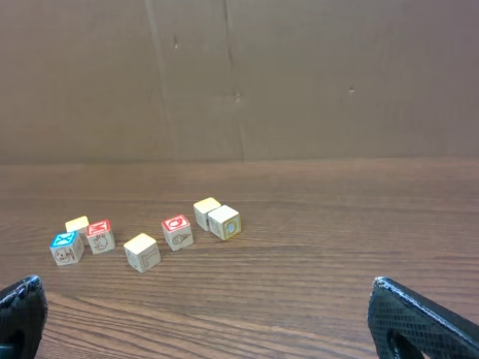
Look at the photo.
Which one, the numeral cube at pixel 99,230 or the whitish block at pixel 225,216, is not the rightmost of the two?
Answer: the numeral cube
From the camera, which is not to the right of the other, the numeral cube at pixel 99,230 or the whitish block at pixel 225,216?
Answer: the numeral cube
